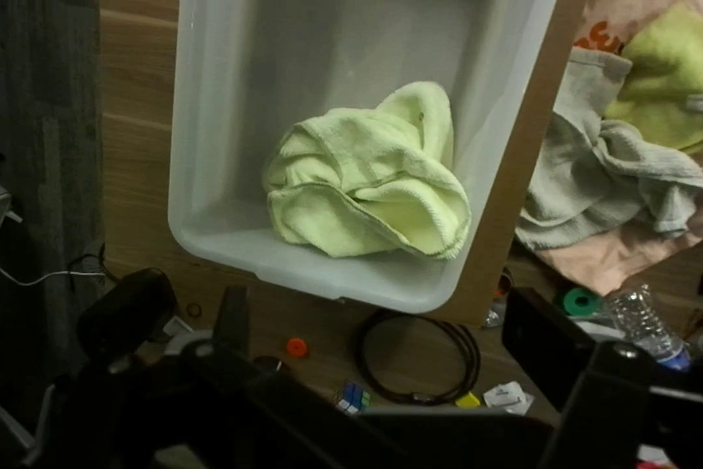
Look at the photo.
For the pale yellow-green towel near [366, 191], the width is 0.160 meters.
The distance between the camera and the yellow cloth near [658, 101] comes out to 0.570 meters.
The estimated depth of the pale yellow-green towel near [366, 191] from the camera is 0.425 meters.
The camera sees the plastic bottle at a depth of 0.691 meters.
